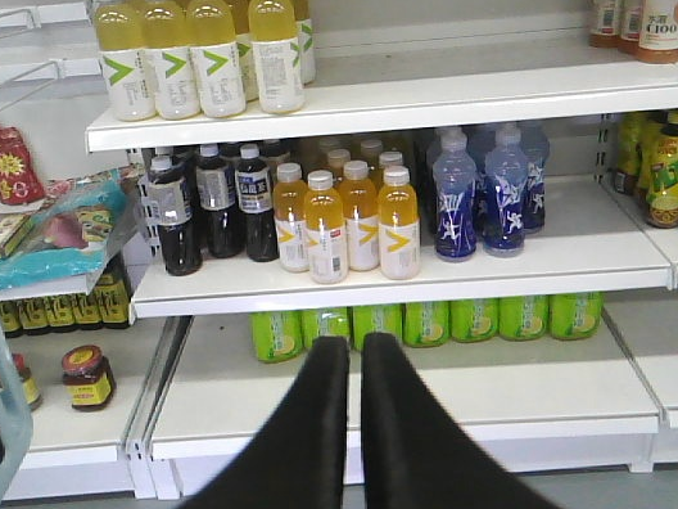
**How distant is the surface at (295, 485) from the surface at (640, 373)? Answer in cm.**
roughly 127.2 cm

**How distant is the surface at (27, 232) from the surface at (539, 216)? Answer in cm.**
roughly 92.0 cm

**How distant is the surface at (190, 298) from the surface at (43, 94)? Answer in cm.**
roughly 53.2 cm

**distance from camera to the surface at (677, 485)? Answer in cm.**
roughly 117.6 cm

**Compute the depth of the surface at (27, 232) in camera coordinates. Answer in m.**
roughly 1.163 m

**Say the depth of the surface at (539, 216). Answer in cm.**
roughly 113.6 cm

